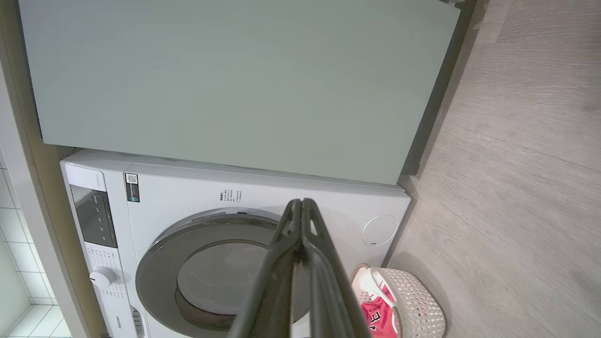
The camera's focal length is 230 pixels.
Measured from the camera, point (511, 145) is 445 millimetres away.
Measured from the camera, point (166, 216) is 540 millimetres away.
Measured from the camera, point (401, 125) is 571 millimetres away.
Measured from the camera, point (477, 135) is 518 millimetres away.
